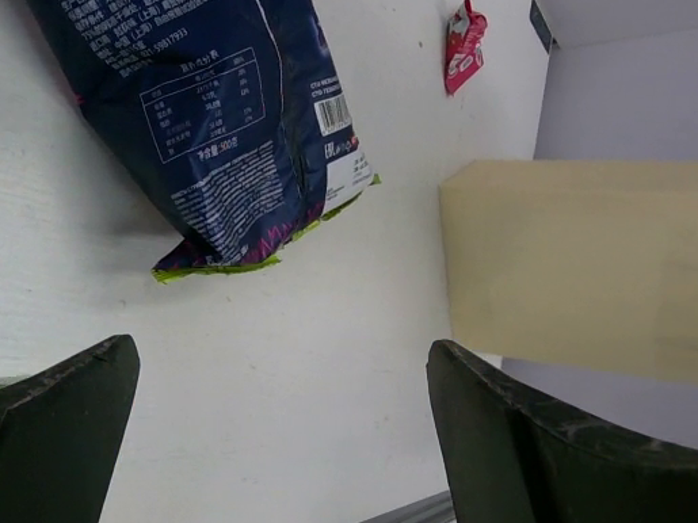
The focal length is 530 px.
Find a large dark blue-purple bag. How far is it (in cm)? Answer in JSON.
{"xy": [195, 61], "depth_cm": 23.7}
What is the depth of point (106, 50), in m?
0.232
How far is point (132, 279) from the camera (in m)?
0.305
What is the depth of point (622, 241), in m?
0.472
